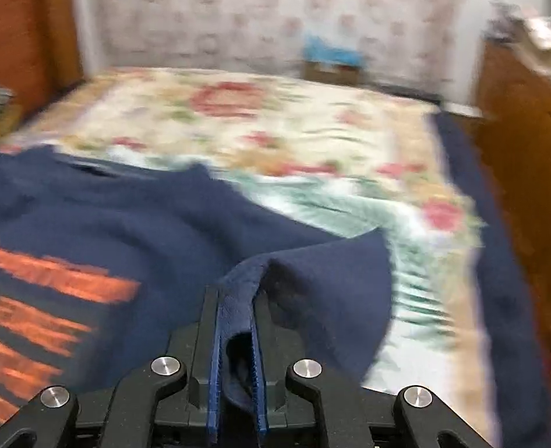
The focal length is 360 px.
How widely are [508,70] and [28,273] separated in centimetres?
196.6

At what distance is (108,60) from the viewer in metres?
2.02

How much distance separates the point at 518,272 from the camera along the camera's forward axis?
657mm

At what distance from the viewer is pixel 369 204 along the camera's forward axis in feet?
1.14

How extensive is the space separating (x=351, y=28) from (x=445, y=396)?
196.5cm

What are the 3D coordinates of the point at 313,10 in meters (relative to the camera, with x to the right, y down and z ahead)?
(0.236, -1.154, 1.714)

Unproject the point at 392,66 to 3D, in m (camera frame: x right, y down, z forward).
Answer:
(0.689, -0.877, 1.828)

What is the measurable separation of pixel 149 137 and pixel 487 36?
1882 mm

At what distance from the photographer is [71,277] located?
256mm

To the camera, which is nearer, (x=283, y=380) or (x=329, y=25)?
(x=283, y=380)

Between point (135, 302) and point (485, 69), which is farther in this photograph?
point (485, 69)

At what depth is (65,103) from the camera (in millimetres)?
1056

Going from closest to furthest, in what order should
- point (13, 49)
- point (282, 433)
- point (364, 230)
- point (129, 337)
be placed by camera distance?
point (282, 433), point (129, 337), point (364, 230), point (13, 49)

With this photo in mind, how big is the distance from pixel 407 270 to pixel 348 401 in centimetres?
23.5

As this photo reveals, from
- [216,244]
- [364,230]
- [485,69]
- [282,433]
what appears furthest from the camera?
[485,69]

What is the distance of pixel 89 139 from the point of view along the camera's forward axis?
3.057ft

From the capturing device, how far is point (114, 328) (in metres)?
0.22

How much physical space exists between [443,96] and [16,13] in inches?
85.82

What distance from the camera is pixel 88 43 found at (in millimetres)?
1941

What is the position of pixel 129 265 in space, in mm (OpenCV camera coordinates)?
(-115, 34, 267)

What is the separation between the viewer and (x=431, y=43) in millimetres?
1700

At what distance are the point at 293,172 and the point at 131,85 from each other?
80.5 centimetres
